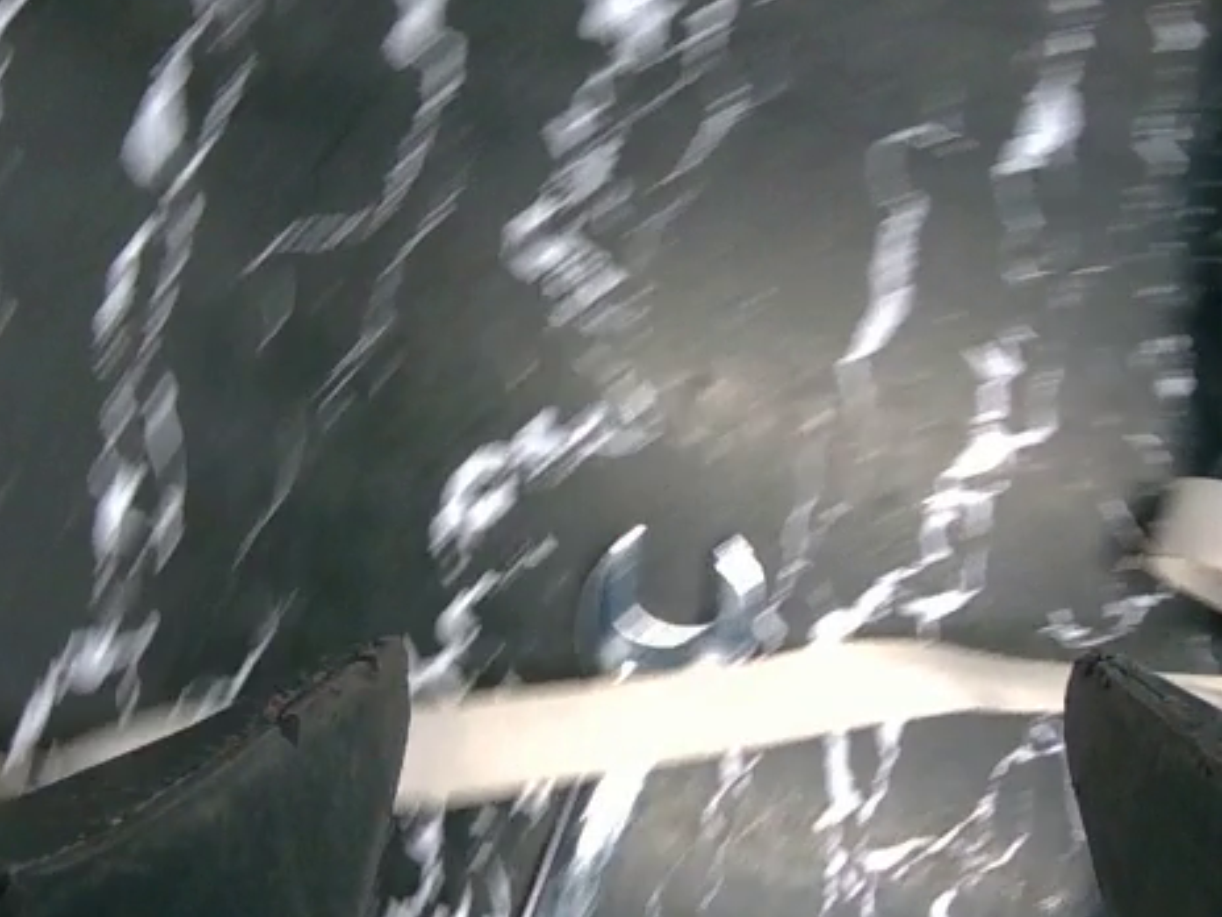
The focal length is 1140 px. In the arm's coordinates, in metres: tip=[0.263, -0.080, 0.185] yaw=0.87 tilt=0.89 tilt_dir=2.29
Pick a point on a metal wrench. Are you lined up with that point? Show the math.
Metal wrench: at (633, 644)
Where the gripper would land if lowered vertically: (623, 598)
Offset right in the image ≈ 0.003 m
Offset up in the image ≈ -0.013 m
Image right, in the arm's axes = (cos(yaw), sin(yaw)) = (cos(0.87), sin(0.87)) = (0.645, 0.764)
Image up, in the arm's axes = (-sin(yaw), cos(yaw)) = (-0.764, 0.645)
Move = offset right × image right + offset up × image up = 0.003 × (0.645, 0.764) + (-0.013) × (-0.764, 0.645) = (0.012, -0.006) m
Target = tip + move = (0.263, -0.080) + (0.012, -0.006) = (0.275, -0.086) m
Length of the move = √(0.012² + (-0.006)²) = 0.013 m
Lined up (within 0.02 m)? 0.013 < 0.02, so yes
